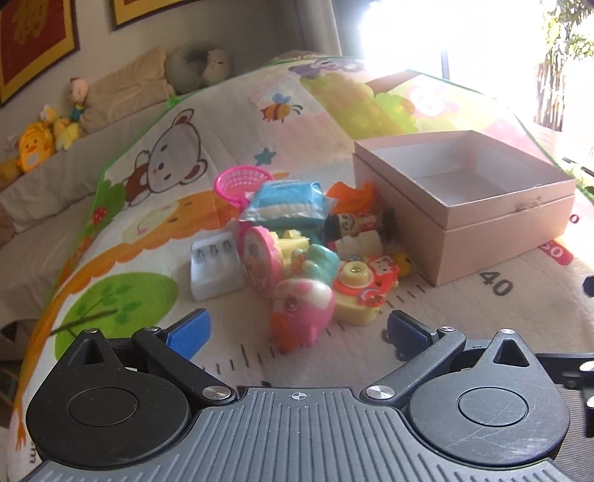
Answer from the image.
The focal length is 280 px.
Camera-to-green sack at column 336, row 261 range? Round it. I don't see a green sack.
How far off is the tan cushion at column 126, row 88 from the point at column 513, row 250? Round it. Around 140 cm, point to point.
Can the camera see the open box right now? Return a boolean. true
